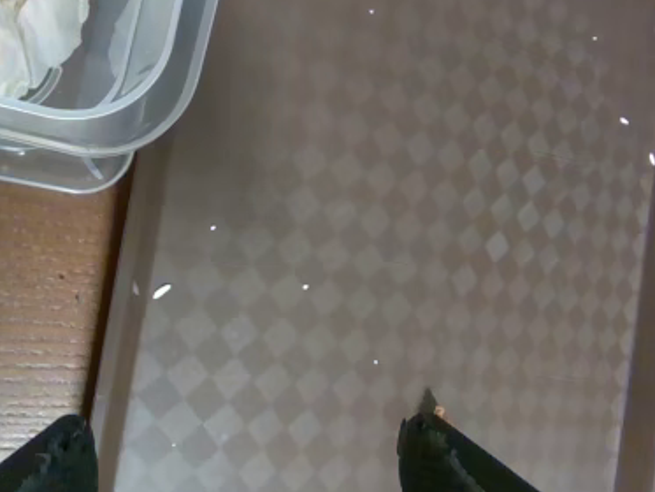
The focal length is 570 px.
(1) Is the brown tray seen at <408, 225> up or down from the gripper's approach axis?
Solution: Down
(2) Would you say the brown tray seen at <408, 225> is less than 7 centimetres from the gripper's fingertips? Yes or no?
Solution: No
